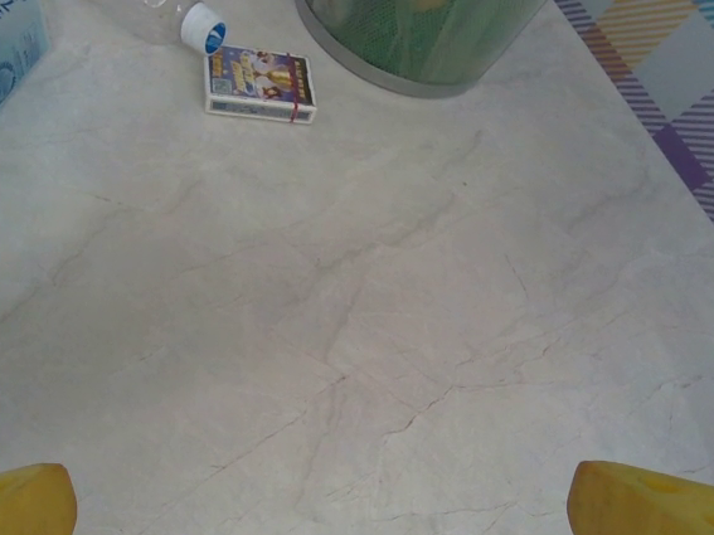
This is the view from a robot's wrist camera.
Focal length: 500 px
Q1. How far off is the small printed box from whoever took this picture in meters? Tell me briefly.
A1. About 0.389 meters from the camera.

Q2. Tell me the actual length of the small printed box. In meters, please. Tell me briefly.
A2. Best guess, 0.086 meters.

